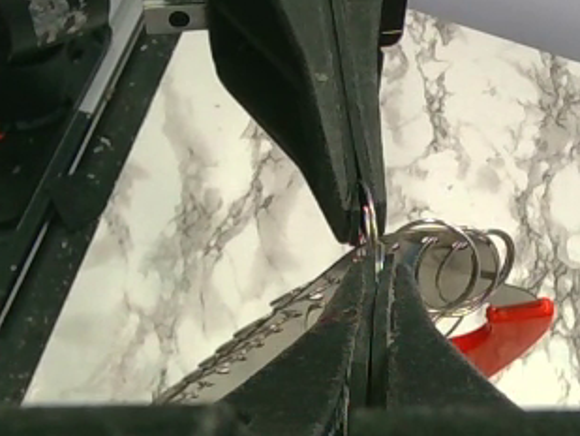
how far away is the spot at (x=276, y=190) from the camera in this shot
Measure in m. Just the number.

0.55

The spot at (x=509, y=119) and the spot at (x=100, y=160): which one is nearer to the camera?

spot at (x=100, y=160)

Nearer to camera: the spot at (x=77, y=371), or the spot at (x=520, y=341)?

spot at (x=520, y=341)

